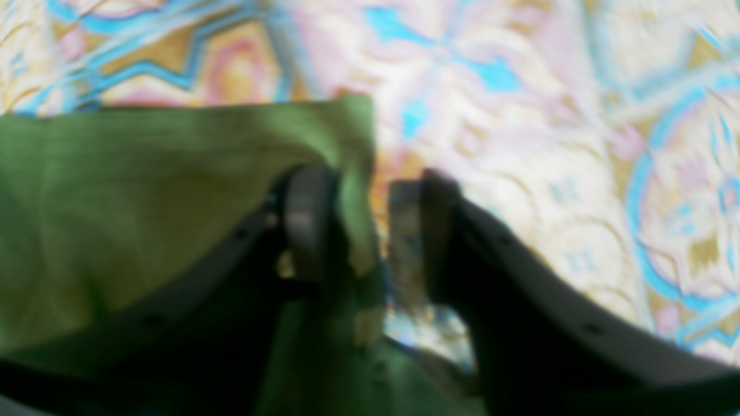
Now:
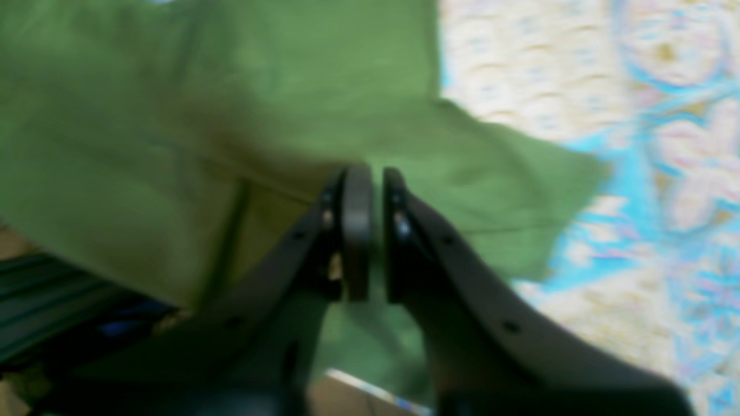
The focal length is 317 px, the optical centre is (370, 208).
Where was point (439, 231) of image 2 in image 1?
on the gripper
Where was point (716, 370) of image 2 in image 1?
out of view
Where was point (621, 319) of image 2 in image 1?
out of view
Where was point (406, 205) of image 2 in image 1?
on the gripper
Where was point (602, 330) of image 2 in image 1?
out of view
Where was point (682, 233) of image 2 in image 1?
out of view
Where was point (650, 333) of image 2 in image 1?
out of view
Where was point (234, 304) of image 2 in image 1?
on the gripper
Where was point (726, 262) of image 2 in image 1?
out of view
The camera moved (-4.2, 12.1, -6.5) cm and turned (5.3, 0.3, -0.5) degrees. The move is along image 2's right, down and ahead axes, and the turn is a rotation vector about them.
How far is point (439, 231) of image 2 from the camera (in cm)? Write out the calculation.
Match in image 1: it moves with the camera, so can't triangulate
Depth ≈ 8.4 cm
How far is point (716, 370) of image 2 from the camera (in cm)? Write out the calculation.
Match in image 1: out of view, so can't triangulate
Depth ≈ 20.2 cm
